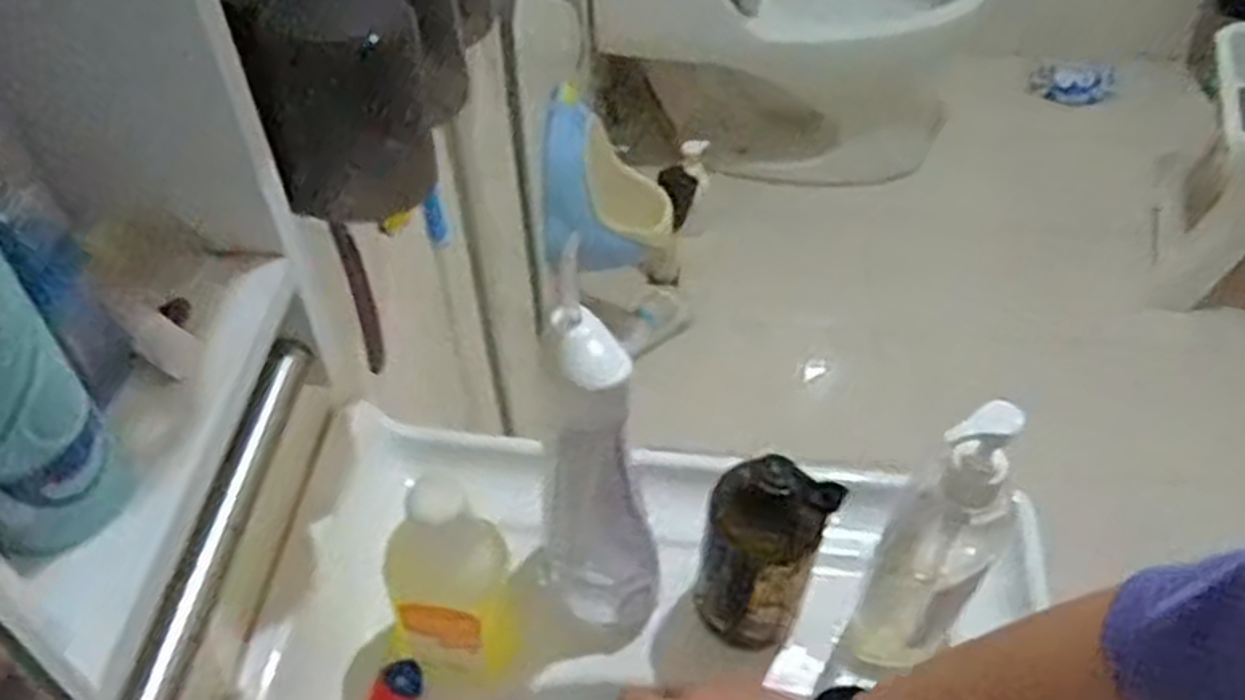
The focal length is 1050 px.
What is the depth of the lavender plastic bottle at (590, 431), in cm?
58.4
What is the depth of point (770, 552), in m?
0.579
